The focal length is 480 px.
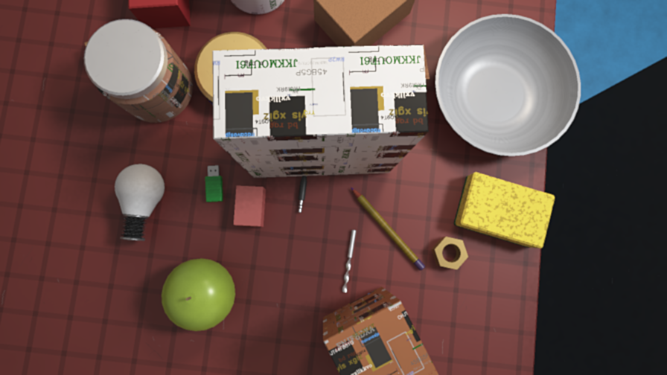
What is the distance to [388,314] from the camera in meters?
0.397

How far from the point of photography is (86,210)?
0.526m

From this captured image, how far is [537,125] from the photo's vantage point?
0.535m

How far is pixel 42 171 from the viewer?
20.88 inches

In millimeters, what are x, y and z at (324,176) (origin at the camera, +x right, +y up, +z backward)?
(-10, 12, -537)

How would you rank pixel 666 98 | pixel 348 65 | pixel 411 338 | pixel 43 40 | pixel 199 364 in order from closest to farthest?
pixel 348 65 → pixel 411 338 → pixel 199 364 → pixel 43 40 → pixel 666 98

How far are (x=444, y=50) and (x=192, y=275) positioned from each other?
13.83 inches

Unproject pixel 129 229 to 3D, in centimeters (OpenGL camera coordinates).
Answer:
(-21.0, -4.3, -49.0)

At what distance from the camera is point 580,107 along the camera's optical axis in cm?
98.0

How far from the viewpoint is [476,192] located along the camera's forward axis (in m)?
0.508

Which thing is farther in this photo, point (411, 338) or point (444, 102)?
point (444, 102)

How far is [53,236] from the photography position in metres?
0.522

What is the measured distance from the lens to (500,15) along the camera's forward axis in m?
0.520

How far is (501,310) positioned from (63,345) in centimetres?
47.5

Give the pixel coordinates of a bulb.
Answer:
[138,197]

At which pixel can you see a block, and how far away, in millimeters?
(249,206), 508 millimeters

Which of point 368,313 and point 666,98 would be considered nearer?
point 368,313

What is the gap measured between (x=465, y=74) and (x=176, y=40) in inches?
13.25

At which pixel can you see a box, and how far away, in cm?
[319, 108], 33.8 cm

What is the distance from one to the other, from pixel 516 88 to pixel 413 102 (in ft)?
0.872
